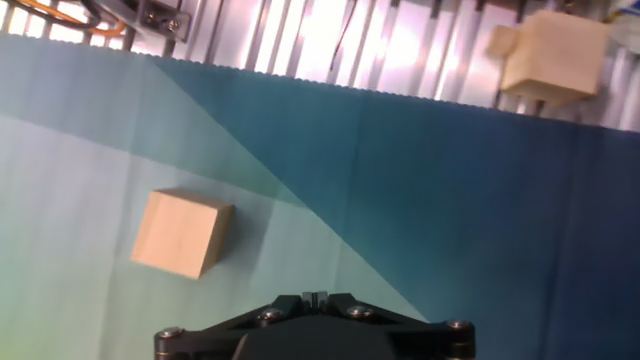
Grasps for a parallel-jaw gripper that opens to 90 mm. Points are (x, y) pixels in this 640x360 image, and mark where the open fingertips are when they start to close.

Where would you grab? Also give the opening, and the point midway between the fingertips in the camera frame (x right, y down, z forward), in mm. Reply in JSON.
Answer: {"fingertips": [[167, 177], [228, 254]], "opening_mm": 89, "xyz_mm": [-114, 37, 410]}

